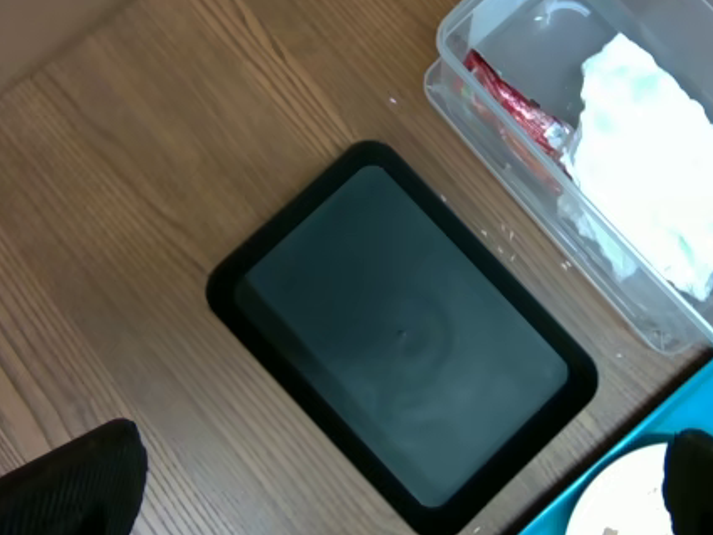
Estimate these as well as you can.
[INFO] point (36, 314) depth (from camera): 47.1 cm
[INFO] depth to the black tray located at (406, 349): 44.8 cm
[INFO] lens-to-point (324, 98) distance: 47.5 cm
[INFO] camera-to-point (453, 86) distance: 44.0 cm
